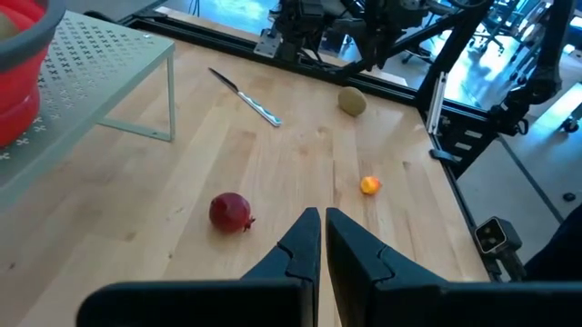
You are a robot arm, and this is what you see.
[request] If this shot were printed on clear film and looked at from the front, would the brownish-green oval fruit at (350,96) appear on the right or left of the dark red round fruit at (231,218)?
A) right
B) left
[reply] A)
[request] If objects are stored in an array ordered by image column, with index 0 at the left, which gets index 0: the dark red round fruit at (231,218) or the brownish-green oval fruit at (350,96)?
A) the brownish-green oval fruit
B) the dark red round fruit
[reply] B)
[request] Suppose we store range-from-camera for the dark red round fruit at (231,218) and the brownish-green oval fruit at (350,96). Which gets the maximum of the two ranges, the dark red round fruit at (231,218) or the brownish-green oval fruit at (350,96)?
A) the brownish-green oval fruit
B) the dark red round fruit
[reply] A)
